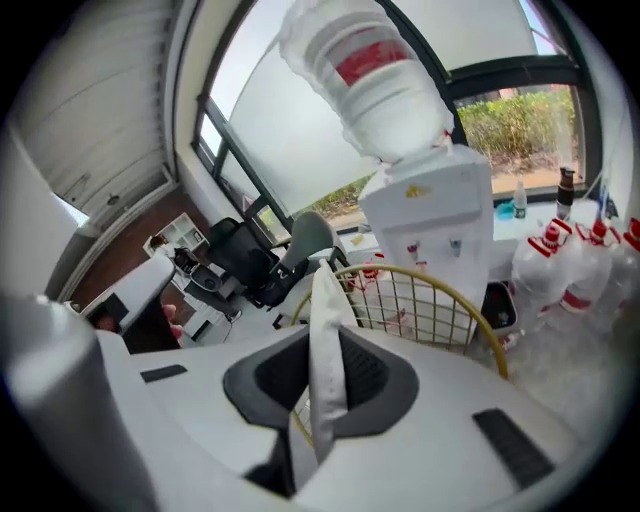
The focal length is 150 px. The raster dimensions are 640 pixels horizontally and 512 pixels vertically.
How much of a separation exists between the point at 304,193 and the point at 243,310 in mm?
1936

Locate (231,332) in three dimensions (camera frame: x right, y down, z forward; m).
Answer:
(-1.314, 1.118, 1.783)

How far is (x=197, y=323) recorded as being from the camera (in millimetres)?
2228

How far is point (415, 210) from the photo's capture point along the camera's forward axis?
0.990 feet

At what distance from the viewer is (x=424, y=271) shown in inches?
16.01

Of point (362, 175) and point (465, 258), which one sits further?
point (362, 175)

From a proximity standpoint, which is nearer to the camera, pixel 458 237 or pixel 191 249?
pixel 458 237

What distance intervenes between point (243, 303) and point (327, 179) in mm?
2283

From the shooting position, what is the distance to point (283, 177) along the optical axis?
137.4 cm

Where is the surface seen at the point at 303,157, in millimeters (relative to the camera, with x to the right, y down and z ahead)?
(-175, -790, 1113)

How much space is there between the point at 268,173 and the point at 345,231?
1.02 m

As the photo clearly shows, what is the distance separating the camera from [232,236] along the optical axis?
4.292 feet

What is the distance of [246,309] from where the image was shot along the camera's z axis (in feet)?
6.74

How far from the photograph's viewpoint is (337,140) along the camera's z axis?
0.89 meters

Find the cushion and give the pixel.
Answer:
(327, 331)

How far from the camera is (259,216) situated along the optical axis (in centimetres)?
228.4

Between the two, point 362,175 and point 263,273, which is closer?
point 362,175

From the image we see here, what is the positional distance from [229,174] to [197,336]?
9.748 feet
